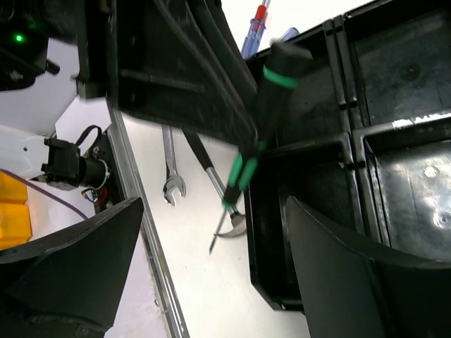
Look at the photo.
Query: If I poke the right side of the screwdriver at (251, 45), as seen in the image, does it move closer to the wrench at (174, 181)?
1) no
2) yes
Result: 2)
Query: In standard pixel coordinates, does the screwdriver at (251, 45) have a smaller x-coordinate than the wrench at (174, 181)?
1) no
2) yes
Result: 1)
